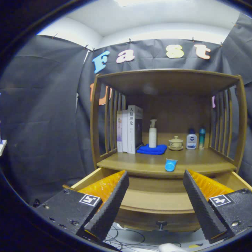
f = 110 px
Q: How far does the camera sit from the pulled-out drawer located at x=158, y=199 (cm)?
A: around 29.5 cm
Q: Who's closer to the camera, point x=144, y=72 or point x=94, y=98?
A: point x=144, y=72
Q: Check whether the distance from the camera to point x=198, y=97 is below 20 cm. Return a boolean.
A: false
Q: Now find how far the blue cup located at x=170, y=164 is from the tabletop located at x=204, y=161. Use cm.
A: around 18.1 cm
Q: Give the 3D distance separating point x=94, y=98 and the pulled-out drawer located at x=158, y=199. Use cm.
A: around 47.4 cm
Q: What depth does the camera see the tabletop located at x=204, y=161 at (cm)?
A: around 35.7 cm
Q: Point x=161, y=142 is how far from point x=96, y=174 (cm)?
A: around 44.9 cm
